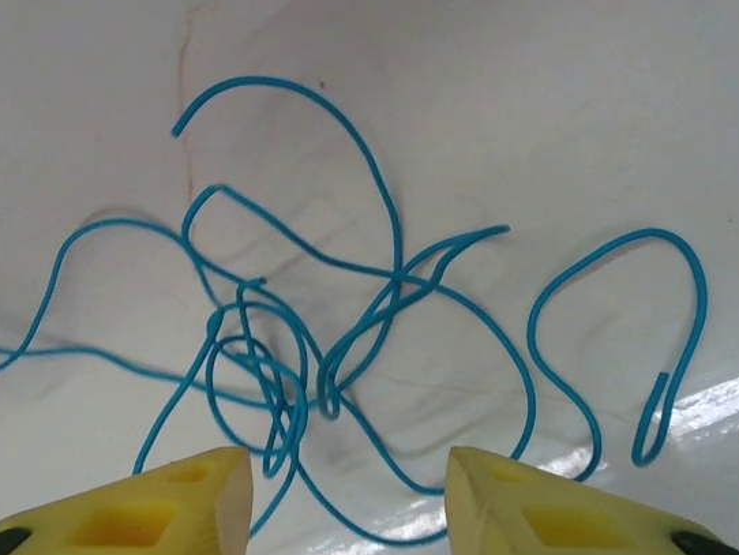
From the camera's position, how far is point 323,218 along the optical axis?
14.3 centimetres

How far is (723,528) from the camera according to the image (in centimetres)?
12.9

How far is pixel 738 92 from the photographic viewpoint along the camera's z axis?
11.7 cm

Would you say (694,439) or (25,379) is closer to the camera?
(694,439)

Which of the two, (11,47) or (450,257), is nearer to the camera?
(450,257)

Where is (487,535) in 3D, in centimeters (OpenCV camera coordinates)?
(1.5, 3.4, 7.0)

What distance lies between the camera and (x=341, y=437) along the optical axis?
0.150 metres

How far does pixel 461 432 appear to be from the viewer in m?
0.141

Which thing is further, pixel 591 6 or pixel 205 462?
pixel 591 6

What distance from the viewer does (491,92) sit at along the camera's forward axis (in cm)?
12.9

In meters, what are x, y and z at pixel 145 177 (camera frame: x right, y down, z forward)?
(-0.066, -0.029, 0.154)

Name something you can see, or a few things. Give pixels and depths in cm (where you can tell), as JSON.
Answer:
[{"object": "white table", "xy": [522, 93], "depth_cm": 12.7}, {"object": "knotted light-blue wires", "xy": [277, 379]}]

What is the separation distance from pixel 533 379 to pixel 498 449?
0.068 feet

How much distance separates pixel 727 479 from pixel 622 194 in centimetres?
7.1

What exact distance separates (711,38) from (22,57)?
18.4cm

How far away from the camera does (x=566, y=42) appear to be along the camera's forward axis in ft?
0.405

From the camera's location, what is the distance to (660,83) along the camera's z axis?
4.73 inches

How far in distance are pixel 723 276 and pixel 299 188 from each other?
0.102m
